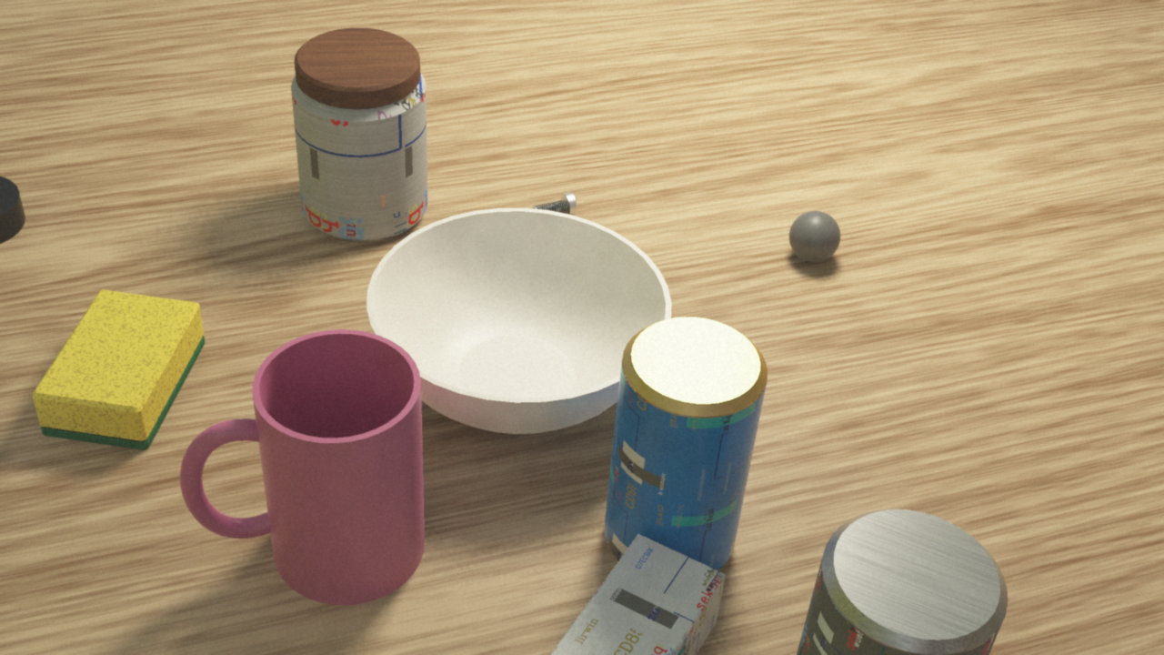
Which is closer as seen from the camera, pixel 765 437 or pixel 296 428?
pixel 296 428

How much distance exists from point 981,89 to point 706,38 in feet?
0.71

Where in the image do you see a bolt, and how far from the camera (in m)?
(561, 205), 0.898 m

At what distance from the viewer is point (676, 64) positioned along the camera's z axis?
1.07m

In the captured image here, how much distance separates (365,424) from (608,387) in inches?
4.84

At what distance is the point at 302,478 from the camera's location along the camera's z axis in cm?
60.4

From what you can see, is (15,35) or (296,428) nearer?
(296,428)

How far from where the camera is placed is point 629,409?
621 mm

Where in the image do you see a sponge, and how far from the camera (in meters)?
(120, 370), 0.727 meters

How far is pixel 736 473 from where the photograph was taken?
0.64m

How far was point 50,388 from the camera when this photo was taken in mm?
713

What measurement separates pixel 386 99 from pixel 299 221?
120 millimetres

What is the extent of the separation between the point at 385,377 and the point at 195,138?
1.234ft

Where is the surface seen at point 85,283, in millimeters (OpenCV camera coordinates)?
(-296, -26, 826)

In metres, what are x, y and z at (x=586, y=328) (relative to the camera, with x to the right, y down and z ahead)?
(0.002, 0.001, 0.805)

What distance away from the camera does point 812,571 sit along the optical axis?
0.69 meters

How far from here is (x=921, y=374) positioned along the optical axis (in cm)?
80.9

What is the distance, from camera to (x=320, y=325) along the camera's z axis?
0.81m

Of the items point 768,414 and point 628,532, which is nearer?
point 628,532
